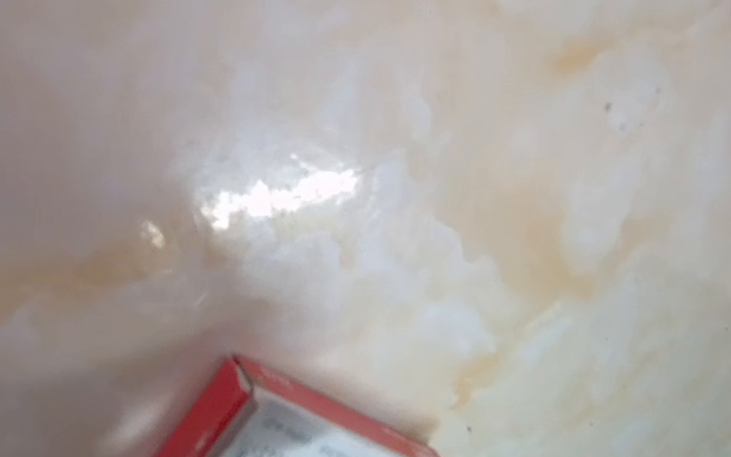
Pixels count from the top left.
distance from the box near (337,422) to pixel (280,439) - 1.2 centimetres.
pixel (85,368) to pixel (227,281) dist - 2.6 centimetres.
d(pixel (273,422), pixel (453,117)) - 6.1 centimetres.
